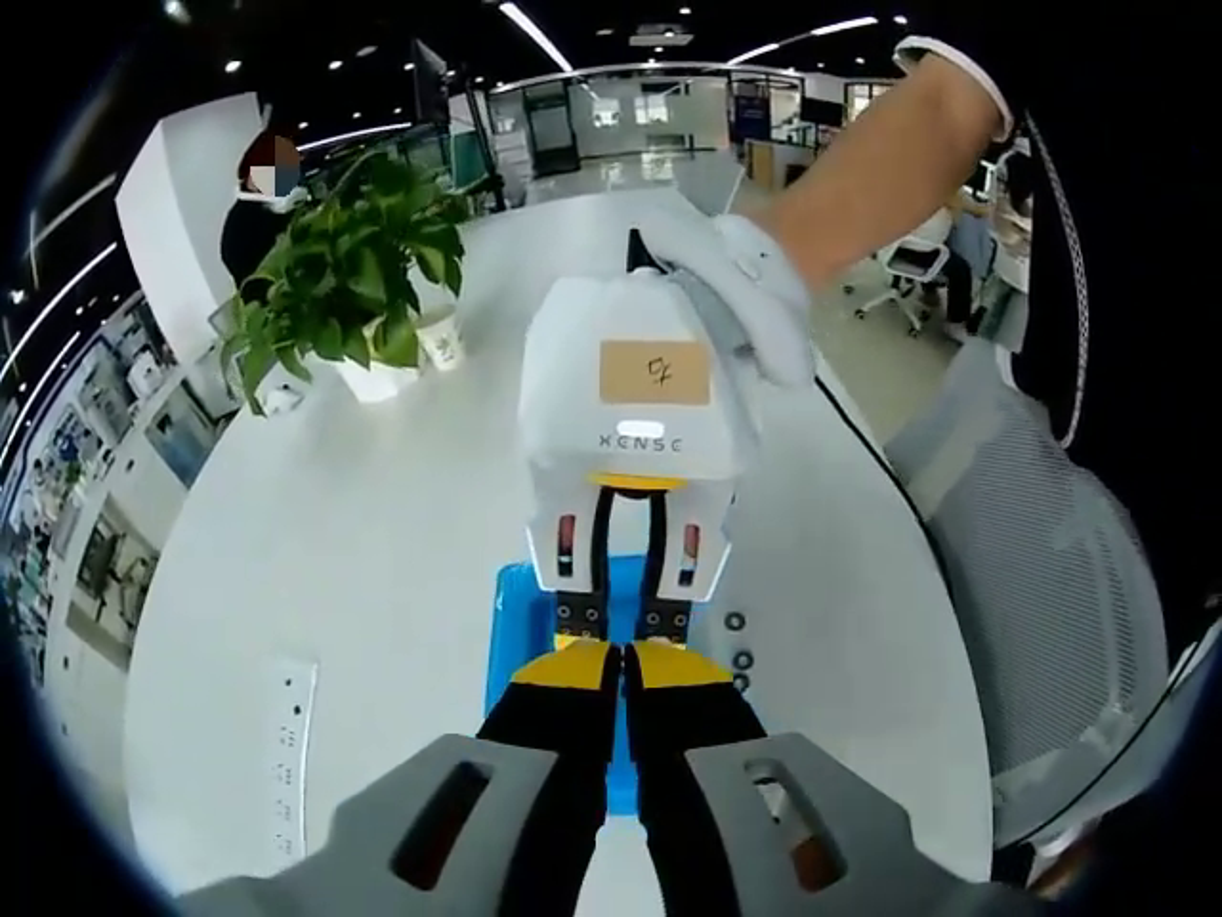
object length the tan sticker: 1.0 inches.
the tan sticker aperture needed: 0.5 inches.
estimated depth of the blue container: 11.1 inches.
